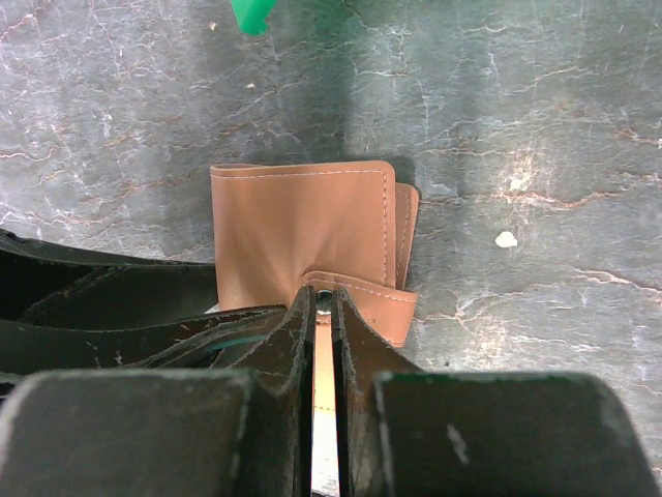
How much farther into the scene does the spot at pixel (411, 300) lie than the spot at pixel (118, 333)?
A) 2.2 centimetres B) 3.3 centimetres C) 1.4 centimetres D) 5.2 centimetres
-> D
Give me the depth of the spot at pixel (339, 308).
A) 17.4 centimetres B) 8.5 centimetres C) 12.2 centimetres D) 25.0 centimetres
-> C
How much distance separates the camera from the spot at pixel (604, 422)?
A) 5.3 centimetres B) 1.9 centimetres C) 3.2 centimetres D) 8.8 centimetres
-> C
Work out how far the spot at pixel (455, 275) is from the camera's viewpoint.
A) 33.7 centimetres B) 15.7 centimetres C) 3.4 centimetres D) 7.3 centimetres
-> B
